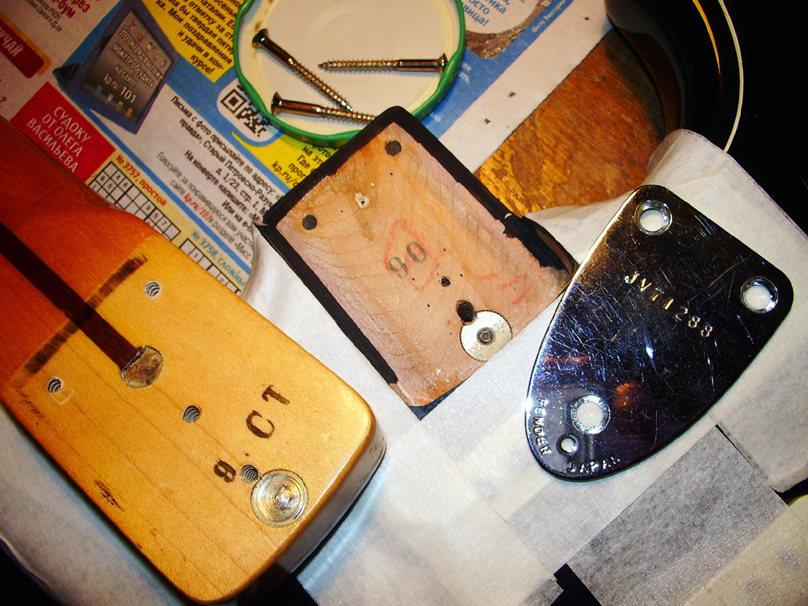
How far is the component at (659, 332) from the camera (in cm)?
21.8
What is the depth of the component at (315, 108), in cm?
28.3
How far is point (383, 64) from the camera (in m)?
0.272
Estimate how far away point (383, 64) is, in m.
0.272
